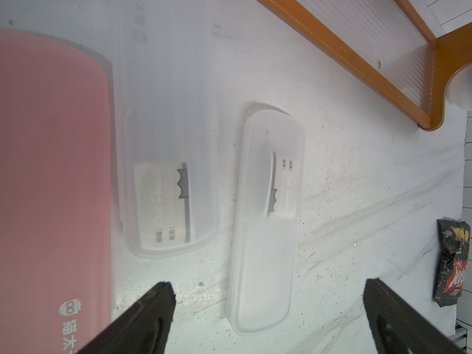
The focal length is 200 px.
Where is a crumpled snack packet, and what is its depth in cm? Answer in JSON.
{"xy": [453, 261], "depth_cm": 46.2}
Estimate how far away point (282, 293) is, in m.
0.237
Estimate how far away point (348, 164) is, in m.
0.309
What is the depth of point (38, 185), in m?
0.129
